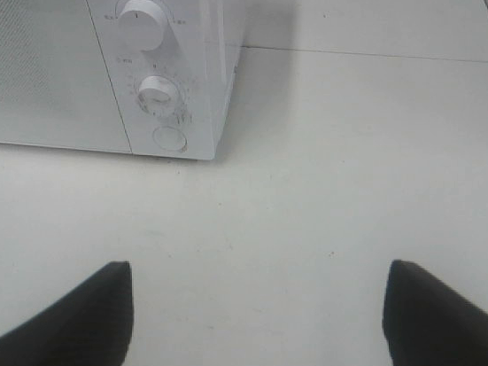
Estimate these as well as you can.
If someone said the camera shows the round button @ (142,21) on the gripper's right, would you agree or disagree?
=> disagree
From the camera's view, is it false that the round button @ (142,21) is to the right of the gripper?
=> yes
